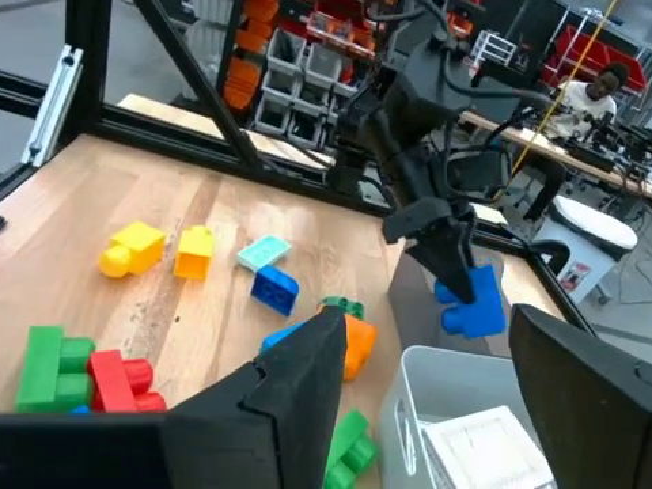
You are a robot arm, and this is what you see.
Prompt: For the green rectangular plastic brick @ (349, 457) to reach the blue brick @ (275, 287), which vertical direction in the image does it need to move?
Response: up

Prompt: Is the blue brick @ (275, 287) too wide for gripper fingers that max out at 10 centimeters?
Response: no

